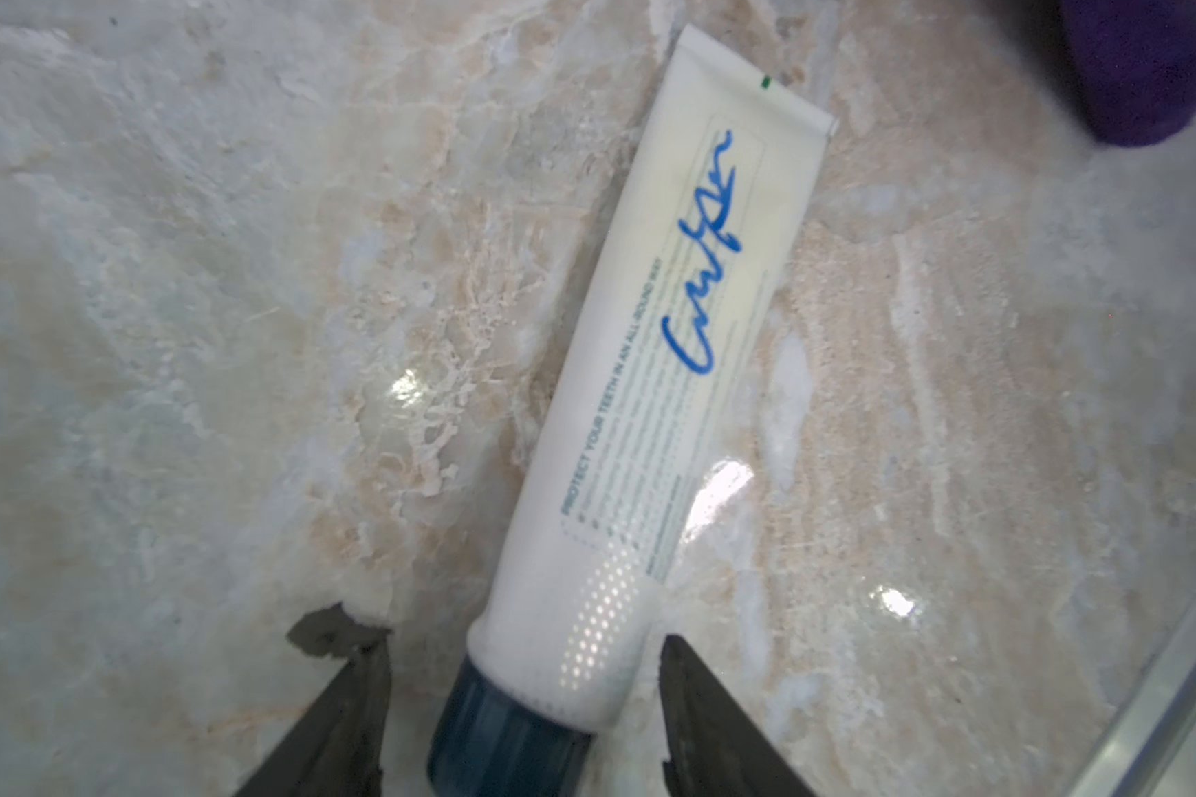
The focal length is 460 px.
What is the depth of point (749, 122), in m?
0.119
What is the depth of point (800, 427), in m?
0.119
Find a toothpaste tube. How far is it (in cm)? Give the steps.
Position in the image: (655, 372)
Opposite edges: (551, 406), (711, 463)
Apparent size = √((711 − 551)² + (463 − 406)²) = 170 px
True size ≈ 3.7 cm
Distance from the camera = focal length × true size / apparent size = 460 × 3.7 / 170 = 10.0 cm
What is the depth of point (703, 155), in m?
0.113
